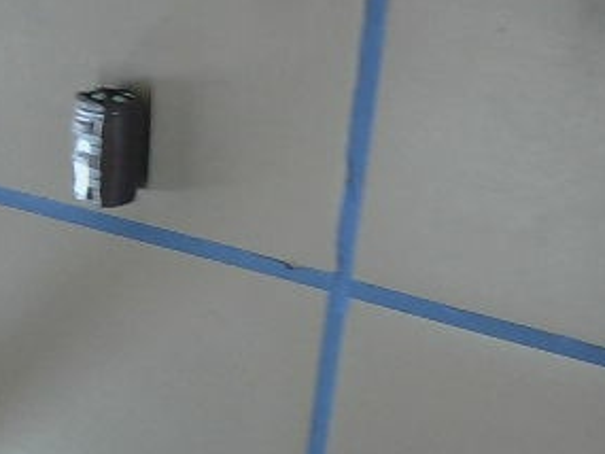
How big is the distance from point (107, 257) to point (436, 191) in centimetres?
18.1

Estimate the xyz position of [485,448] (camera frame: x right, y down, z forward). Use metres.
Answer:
(0.088, 0.107, 0.477)

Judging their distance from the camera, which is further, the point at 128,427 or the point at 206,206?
the point at 128,427

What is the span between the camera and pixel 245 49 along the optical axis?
1.484 feet

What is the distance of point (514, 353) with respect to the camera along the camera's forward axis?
454 millimetres

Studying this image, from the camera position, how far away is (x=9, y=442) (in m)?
0.59

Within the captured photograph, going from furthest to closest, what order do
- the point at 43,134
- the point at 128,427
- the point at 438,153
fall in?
1. the point at 128,427
2. the point at 43,134
3. the point at 438,153

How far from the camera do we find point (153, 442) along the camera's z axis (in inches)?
21.65

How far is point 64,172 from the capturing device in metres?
0.51

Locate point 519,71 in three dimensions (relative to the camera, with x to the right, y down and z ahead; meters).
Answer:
(0.092, -0.066, 0.409)

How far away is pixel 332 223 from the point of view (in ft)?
1.53

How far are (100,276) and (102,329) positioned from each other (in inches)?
1.20

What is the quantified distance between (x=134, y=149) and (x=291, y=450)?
0.569 feet

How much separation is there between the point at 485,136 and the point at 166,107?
15.6 cm

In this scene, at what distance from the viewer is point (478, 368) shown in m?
0.46

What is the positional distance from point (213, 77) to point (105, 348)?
167 millimetres

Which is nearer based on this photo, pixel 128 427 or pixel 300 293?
pixel 300 293

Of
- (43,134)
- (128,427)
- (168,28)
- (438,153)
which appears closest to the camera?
(438,153)

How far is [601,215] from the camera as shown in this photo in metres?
0.42

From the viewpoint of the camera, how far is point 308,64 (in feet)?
1.45

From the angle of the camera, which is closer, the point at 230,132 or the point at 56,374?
the point at 230,132

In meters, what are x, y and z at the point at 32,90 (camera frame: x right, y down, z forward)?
(-0.134, -0.069, 0.503)

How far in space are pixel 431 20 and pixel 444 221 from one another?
9.2cm
